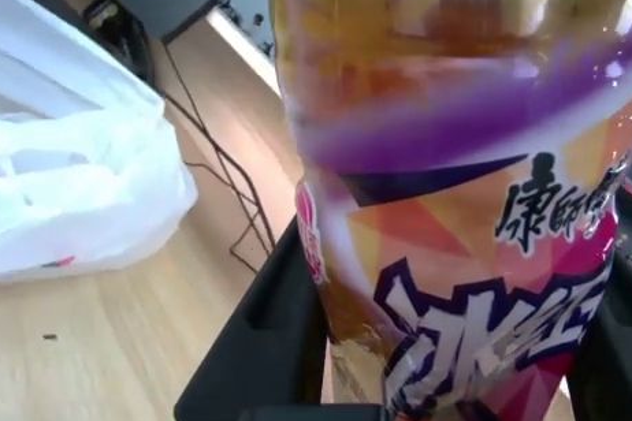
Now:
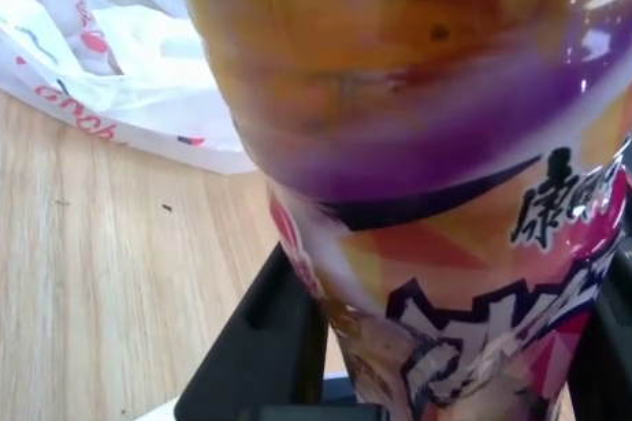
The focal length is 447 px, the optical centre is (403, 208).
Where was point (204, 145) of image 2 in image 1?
[75, 262]
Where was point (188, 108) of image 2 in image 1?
[41, 237]
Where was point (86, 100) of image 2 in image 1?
out of view
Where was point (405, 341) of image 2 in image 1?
on the gripper
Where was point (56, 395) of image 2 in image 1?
out of view
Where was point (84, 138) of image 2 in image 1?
out of view
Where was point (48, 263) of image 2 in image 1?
out of view
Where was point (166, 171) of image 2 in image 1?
[45, 294]
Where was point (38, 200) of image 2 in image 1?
out of view
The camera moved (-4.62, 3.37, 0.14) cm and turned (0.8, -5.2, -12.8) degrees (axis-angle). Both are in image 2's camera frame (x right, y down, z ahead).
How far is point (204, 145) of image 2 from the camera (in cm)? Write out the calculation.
Match in image 1: (75, 262)
Lens distortion: small
With the camera's turn undone = (75, 262) rotated by (-0.8, 5.2, 12.8) degrees = (129, 200)
Shift in x = 129 - 204 = -75 px
Pixels from centre = 129 - 403 = -274 px
Depth = (focal length · move right - pixels from centre · move ahead) / shift = (447 · (-4.62) - (-274) · 0.14) / (-75) = (-2065.14 - (-38.36)) / (-75) = -2026.78 / (-75) = 27.0 cm
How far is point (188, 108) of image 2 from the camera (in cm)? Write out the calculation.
Match in image 1: (41, 237)
Lens distortion: small
With the camera's turn undone = (41, 237) rotated by (-0.8, 5.2, 12.8) degrees = (105, 170)
Shift in x = 105 - 188 = -83 px
Pixels from centre = 105 - 403 = -298 px
Depth = (focal length · move right - pixels from centre · move ahead) / shift = (447 · (-4.62) - (-298) · 0.14) / (-83) = (-2065.14 - (-41.72)) / (-83) = -2023.42 / (-83) = 24.4 cm
